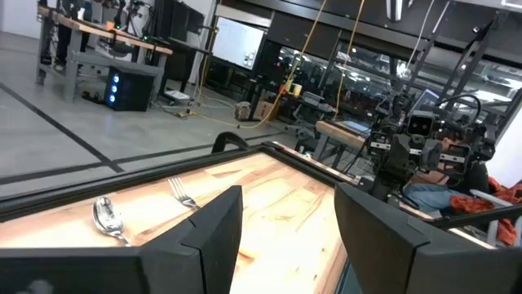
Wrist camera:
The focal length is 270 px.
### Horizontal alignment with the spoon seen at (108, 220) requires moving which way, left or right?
It's left for the spoon seen at (108, 220).

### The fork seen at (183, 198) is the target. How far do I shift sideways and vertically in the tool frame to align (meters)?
It's 0.148 meters left and 0.178 meters down in the gripper's frame.

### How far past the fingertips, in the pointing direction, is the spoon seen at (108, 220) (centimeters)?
Around 18.7 centimeters to go.

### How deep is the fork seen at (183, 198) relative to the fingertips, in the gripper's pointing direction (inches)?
11.8 inches along the approach axis.

